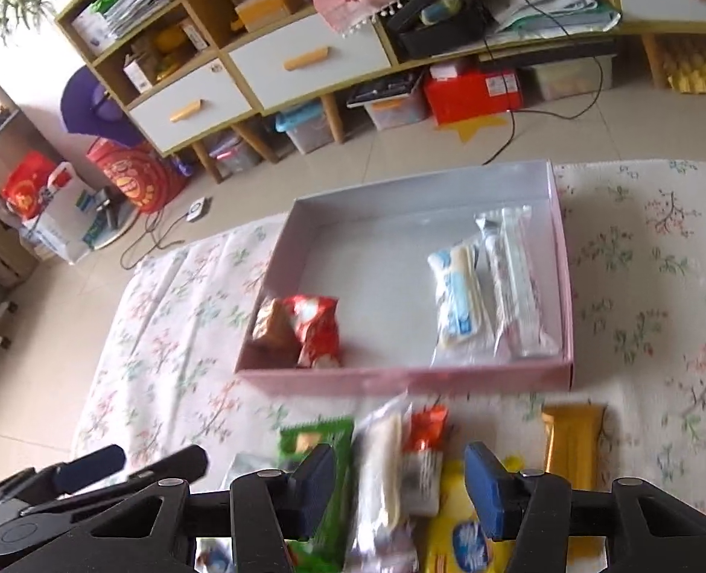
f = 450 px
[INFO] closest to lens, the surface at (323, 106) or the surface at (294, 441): The surface at (294, 441)
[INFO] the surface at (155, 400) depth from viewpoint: 17.1 inches
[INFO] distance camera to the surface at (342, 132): 47.3 inches
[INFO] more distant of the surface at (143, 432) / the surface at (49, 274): The surface at (49, 274)
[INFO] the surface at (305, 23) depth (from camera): 35.9 inches
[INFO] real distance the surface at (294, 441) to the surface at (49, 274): 85.0 inches
